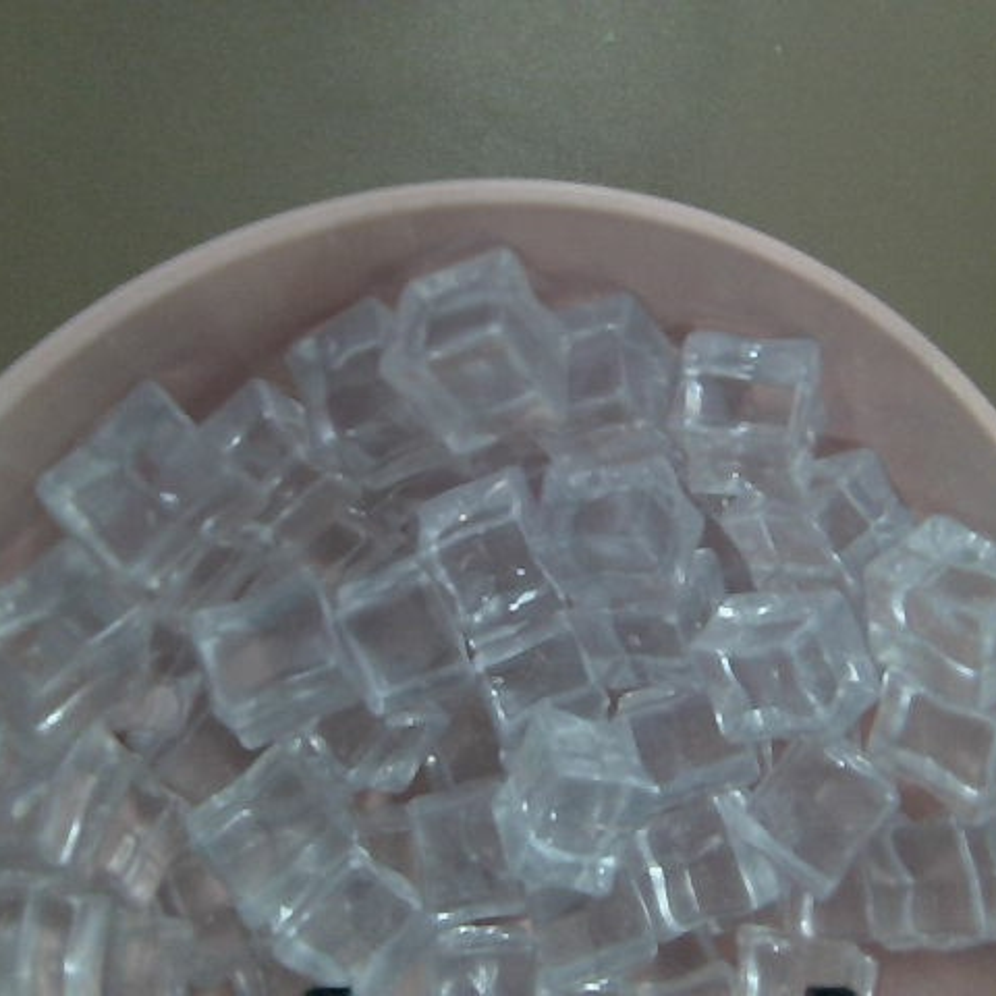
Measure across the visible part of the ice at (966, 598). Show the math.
Real size: about 2.7 cm
Edge pixels: (932, 688), (989, 539)
Apparent size = sqrt((989 - 932)^2 + (688 - 539)^2) = 160 px
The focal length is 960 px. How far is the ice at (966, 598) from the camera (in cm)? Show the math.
Depth = focal length * real size / apparent size = 960 * 2.7 / 160 = 16.2 cm
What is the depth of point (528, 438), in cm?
16.5
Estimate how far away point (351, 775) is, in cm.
18.1
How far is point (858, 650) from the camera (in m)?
0.170
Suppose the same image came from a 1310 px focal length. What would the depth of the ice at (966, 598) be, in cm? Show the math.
Depth = focal length * real size / apparent size = 1310 * 2.7 / 160 = 22.1 cm
